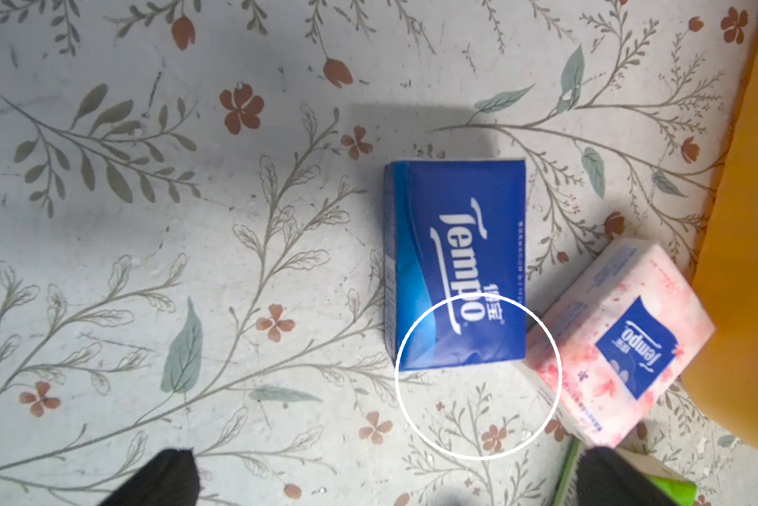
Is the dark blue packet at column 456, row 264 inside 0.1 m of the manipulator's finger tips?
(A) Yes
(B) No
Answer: (A)
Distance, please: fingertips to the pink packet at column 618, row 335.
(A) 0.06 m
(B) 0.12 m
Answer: (B)
